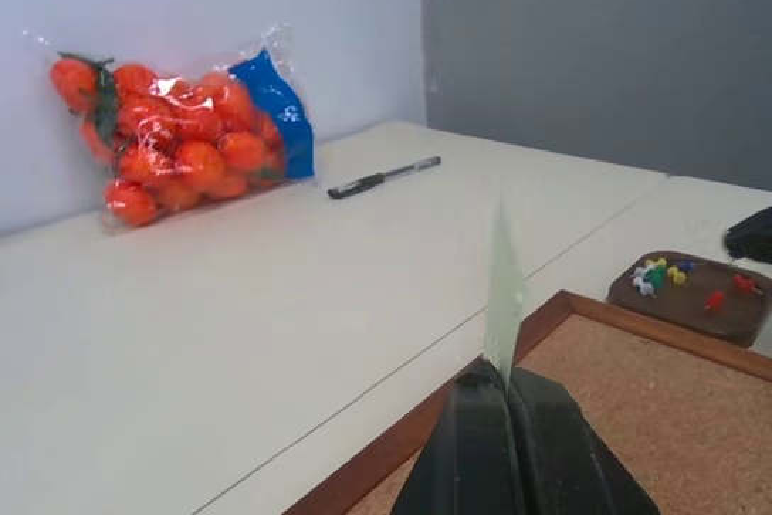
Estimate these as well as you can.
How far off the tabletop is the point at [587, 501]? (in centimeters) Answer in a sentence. Relative to the tabletop, the height of the point at [587, 501] is 13.0 centimeters.
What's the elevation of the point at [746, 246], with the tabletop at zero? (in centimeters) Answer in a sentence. Measured up from the tabletop, the point at [746, 246] is at 5.3 centimeters.
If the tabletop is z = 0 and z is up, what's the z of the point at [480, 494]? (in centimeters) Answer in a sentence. The point at [480, 494] is 13.1 centimeters above the tabletop.
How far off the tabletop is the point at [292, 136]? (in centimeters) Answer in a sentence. Measured up from the tabletop, the point at [292, 136] is at 4.4 centimeters.
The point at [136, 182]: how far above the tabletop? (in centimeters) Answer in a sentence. The point at [136, 182] is 3.7 centimeters above the tabletop.
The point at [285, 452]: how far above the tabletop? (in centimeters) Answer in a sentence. Measured up from the tabletop, the point at [285, 452] is at 0.0 centimeters.
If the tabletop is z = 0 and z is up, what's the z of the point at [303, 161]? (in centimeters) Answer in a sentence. Relative to the tabletop, the height of the point at [303, 161] is 1.8 centimeters.
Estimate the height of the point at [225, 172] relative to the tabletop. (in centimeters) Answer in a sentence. Relative to the tabletop, the height of the point at [225, 172] is 3.0 centimeters.
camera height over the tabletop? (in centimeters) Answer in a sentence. The lens's height over the tabletop is 18.1 centimeters.
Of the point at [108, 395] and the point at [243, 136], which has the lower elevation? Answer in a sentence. Of the point at [108, 395] and the point at [243, 136], the point at [108, 395] is lower.
